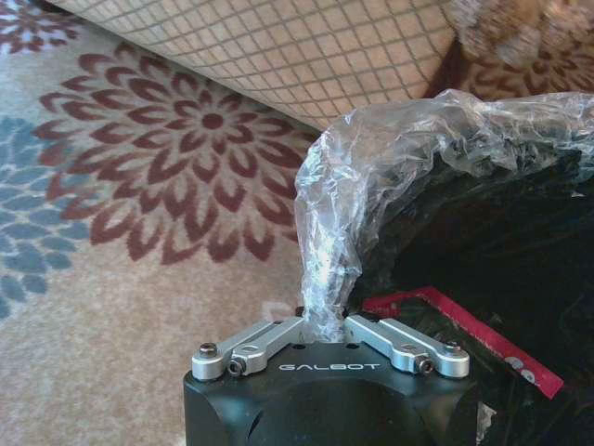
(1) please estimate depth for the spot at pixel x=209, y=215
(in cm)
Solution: That's 56.4 cm.
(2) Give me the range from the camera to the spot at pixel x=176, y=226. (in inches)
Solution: Roughly 21.6 in.
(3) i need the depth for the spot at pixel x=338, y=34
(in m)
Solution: It's 0.458 m away.
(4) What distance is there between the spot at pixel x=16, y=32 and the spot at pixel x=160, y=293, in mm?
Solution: 636 mm or so.
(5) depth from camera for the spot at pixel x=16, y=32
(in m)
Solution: Around 0.713 m.
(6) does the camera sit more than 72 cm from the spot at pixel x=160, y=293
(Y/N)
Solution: N
